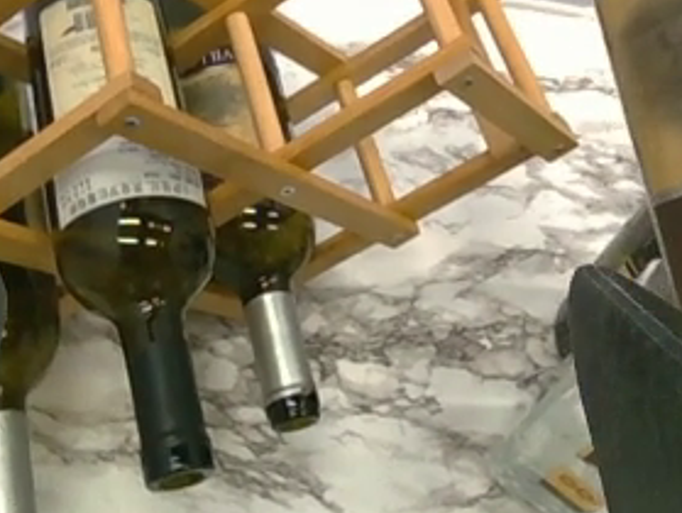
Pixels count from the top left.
As for pixel (451,487) and the light-brown wooden lattice wine rack near (116,116), the farther away is pixel (451,487).
As for pixel (402,179) and pixel (402,426), the farther away is pixel (402,179).
As for pixel (191,414) and pixel (455,406), the farther away is pixel (455,406).
As for pixel (196,211) and pixel (358,233), the farther away is pixel (358,233).
The distance separating pixel (402,179) and the light-brown wooden lattice wine rack near (116,116) is roughly 33 cm.
